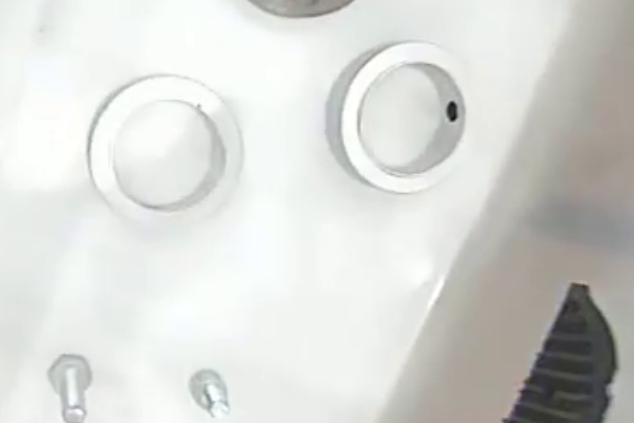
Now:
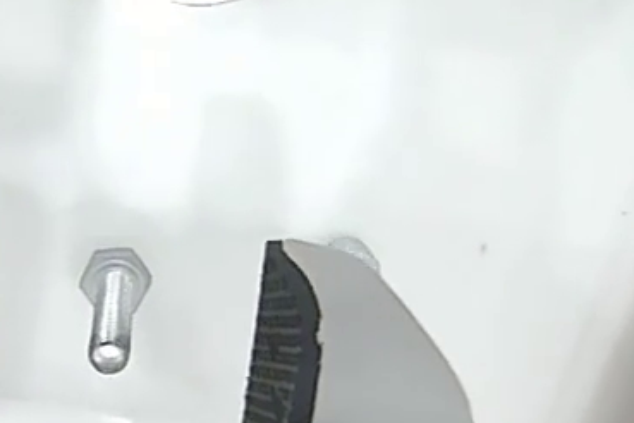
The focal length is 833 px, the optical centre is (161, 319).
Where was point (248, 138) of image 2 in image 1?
[162, 304]
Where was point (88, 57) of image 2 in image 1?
[81, 244]
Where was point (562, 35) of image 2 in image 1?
[342, 278]
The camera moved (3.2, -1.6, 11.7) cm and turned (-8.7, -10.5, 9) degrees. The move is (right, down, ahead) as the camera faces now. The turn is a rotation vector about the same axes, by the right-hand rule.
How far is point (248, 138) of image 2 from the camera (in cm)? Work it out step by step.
Same point in image 1: (162, 304)
Lens distortion: small
Corrected for the turn = (162, 304) rotated by (8.7, 10.5, -9) degrees = (305, 163)
Shift in x = 305 − 248 = 57 px
Pixels from centre = 305 − 161 = 144 px
Depth = (focal length × move right − pixels from centre × move ahead) ÷ shift = (833 × 3.2 − 144 × 11.7) ÷ 57 = (2665.6 − 1684.8) ÷ 57 = 980.8 ÷ 57 = 17.2 cm
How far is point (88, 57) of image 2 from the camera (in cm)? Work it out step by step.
Same point in image 1: (81, 244)
Lens distortion: small
Corrected for the turn = (81, 244) rotated by (8.7, 10.5, -9) degrees = (213, 116)
Shift in x = 213 − 88 = 125 px
Pixels from centre = 213 − 161 = 52 px
Depth = (focal length × move right − pixels from centre × move ahead) ÷ shift = (833 × 3.2 − 52 × 11.7) ÷ 125 = (2665.6 − 608.4) ÷ 125 = 2057.2 ÷ 125 = 16.5 cm
